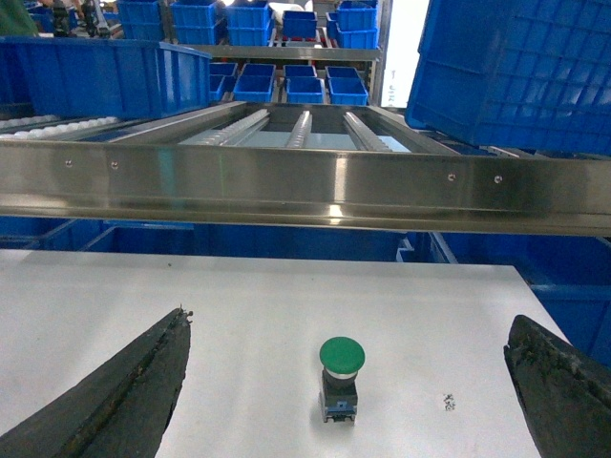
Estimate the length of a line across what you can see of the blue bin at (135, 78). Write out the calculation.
Physical span ≈ 48.2 cm
Edge pixels: (26, 76), (208, 80)
Span in pixels = √((208 - 26)² + (80 - 76)²) = 182 px
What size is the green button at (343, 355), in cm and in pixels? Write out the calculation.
Physical span ≈ 3.6 cm
Edge pixels: (320, 355), (364, 355)
Span in pixels = 364 - 320 = 44 px
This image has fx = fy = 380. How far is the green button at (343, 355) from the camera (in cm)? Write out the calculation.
Depth = focal length · physical span / span in pixels = 380 · 3.6 / 44 = 31.1 cm
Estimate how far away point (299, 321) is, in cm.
45.4
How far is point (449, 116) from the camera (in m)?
0.580
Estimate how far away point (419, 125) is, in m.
0.690
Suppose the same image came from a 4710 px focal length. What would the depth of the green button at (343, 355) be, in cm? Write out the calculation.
Depth = focal length · physical span / span in pixels = 4710 · 3.6 / 44 = 385.4 cm
